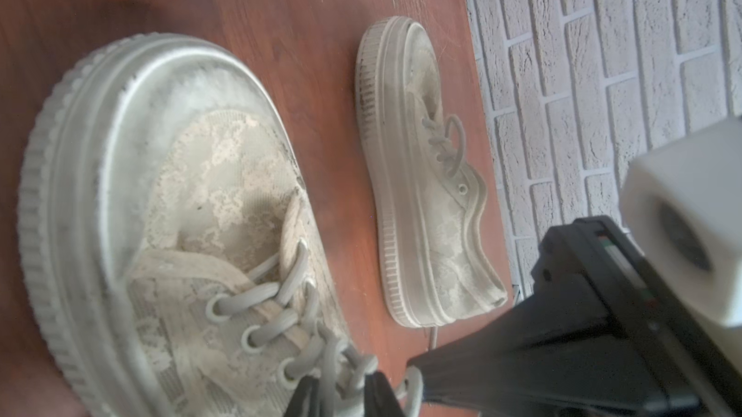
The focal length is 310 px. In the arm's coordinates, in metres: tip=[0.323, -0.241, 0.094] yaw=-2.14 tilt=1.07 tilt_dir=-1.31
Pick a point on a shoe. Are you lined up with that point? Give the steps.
Shoe: at (443, 286)
Spot straight below the gripper: (334, 381)
Offset right in the image ≈ 0.157 m
Offset up in the image ≈ 0.028 m
Image right, in the arm's axes = (cos(yaw), sin(yaw)) = (cos(-2.14), sin(-2.14)) = (-0.539, -0.842)
Image up, in the arm's axes = (-sin(yaw), cos(yaw)) = (0.842, -0.539)
Move = offset right * image right + offset up * image up = 0.157 * (-0.539, -0.842) + 0.028 * (0.842, -0.539) = (-0.061, -0.147) m
Target = tip + move = (0.323, -0.241) + (-0.061, -0.147) = (0.262, -0.388) m
Distance to move = sqrt((-0.061)^2 + (-0.147)^2) = 0.159 m
Lined up (within 0.02 m)? 0.159 >= 0.02, so no
